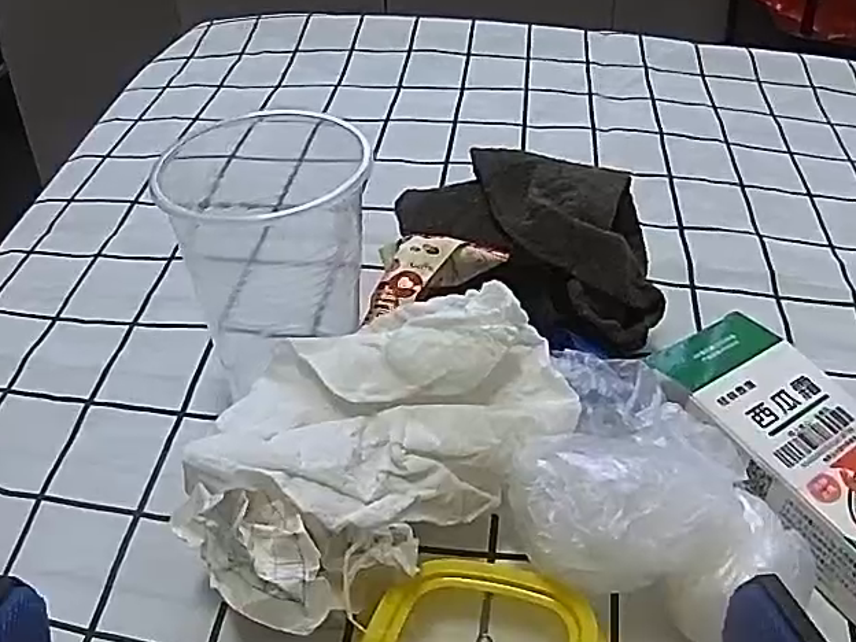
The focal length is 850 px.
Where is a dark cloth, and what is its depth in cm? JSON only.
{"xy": [568, 225], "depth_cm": 29.0}
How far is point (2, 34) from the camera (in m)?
0.83
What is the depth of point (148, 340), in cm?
33.8
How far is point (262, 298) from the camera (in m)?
0.27
